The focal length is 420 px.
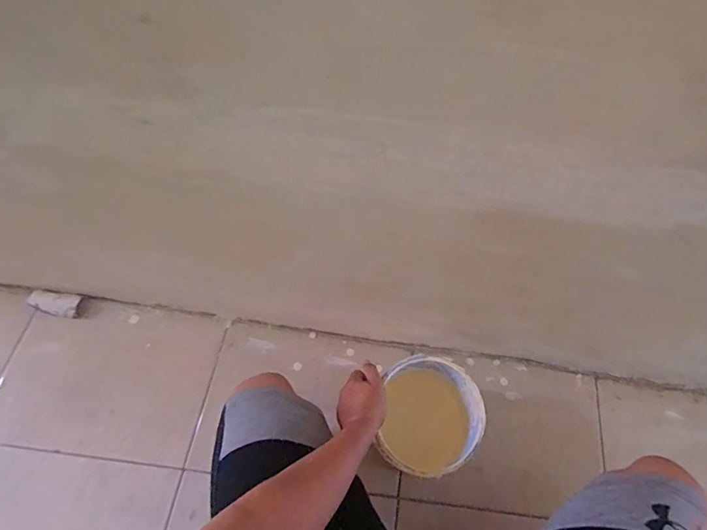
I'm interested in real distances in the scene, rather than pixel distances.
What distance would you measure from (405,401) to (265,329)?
1.085 ft

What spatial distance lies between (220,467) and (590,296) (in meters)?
0.56

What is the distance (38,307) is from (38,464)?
1.031 feet

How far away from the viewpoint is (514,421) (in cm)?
82.6

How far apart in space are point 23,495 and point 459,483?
0.84 metres

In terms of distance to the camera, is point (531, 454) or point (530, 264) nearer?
point (530, 264)

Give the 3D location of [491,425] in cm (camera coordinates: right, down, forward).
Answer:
(28.0, 32.4, 82.5)

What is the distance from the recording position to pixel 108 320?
96.7 centimetres

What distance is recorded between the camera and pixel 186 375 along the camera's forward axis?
911 mm

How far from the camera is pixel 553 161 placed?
0.33 meters

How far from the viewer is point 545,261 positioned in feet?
1.58

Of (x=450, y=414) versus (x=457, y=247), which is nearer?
(x=457, y=247)

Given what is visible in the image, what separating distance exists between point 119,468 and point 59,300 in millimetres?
376

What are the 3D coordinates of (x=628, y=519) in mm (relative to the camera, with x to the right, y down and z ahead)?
(328, 302, 472)

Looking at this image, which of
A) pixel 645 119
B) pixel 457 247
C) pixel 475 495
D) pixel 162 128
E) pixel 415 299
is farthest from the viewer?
pixel 475 495

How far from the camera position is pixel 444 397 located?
2.732ft

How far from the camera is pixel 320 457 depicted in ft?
1.77

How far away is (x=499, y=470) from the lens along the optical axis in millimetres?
789

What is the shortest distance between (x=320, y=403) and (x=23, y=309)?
0.67m

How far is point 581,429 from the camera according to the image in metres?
0.81

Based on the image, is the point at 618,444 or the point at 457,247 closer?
the point at 457,247

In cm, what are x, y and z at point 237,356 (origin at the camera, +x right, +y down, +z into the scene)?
(-23.7, 19.2, 91.0)

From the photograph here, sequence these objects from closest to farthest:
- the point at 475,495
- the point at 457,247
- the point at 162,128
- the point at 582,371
the point at 162,128
the point at 457,247
the point at 475,495
the point at 582,371
